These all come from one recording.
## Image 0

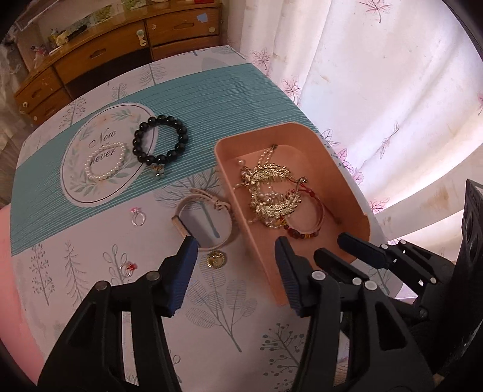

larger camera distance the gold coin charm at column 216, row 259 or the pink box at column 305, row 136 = the pink box
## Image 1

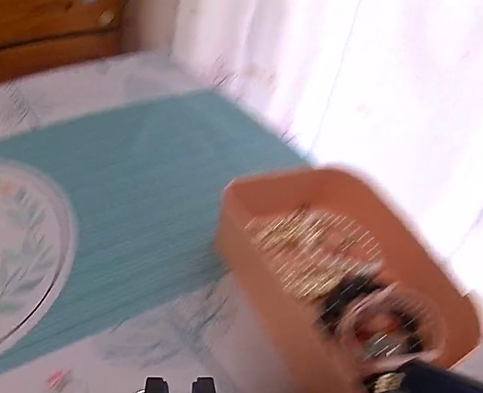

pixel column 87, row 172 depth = 32.5 centimetres
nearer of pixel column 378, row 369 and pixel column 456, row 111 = pixel column 378, row 369
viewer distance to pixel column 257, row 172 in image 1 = 37.0 centimetres
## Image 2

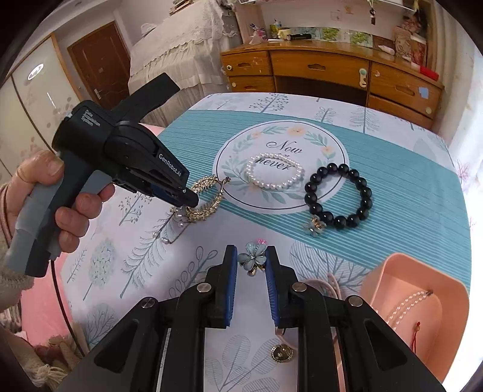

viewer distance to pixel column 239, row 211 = 22.5 centimetres
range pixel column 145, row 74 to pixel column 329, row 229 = 194.3 centimetres
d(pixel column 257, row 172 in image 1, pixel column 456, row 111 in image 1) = 23.5 centimetres
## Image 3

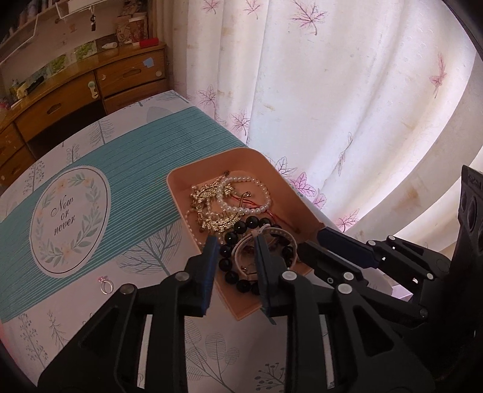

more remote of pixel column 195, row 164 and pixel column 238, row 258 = pixel column 195, row 164
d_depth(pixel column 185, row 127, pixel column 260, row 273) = 25.6 centimetres
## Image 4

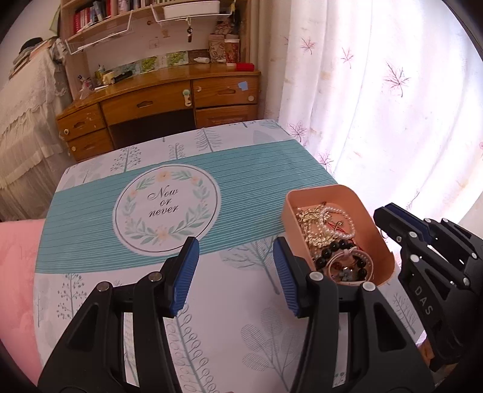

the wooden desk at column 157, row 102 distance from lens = 80.2 centimetres
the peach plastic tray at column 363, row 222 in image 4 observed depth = 24.4 centimetres
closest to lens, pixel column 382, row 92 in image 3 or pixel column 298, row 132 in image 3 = pixel column 382, row 92 in image 3
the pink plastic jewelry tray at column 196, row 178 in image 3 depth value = 24.7 centimetres
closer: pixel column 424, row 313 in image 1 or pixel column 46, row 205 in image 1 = pixel column 424, row 313 in image 1
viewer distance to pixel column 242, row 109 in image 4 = 93.7 centimetres
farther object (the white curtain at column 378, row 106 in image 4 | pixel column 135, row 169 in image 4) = pixel column 135, row 169 in image 4
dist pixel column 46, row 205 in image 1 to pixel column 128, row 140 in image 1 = 11.0 centimetres
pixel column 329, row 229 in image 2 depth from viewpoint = 18.6 centimetres
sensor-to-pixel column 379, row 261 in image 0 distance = 11.6 centimetres
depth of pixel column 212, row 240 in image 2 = 21.0 centimetres
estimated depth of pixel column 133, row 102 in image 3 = 74.9 centimetres
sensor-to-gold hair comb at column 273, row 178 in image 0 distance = 22.8 centimetres
